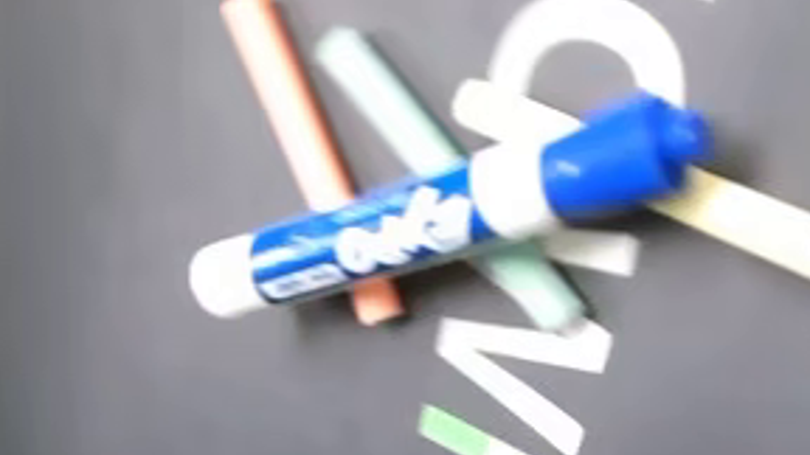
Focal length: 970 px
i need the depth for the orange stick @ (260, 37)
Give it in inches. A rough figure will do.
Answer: 9 inches.
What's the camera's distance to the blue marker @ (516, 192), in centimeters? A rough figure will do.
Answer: 18 centimeters.
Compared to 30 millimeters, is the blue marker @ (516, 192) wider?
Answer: No.
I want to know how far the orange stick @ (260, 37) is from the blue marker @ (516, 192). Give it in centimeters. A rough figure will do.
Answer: 9 centimeters.
